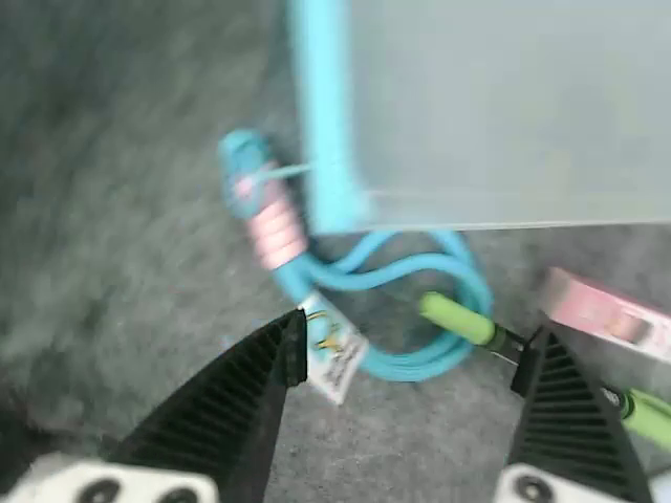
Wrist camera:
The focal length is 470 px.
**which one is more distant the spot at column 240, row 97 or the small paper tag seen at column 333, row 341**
The small paper tag seen at column 333, row 341

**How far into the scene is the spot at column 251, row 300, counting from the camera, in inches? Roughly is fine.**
Around 7 inches

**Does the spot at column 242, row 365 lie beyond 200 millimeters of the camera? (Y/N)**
N

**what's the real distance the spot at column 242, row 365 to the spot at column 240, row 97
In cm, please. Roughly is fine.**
Around 8 centimeters

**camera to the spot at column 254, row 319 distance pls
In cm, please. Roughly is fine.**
Around 17 centimeters

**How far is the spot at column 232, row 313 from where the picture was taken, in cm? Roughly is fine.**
Around 17 centimeters

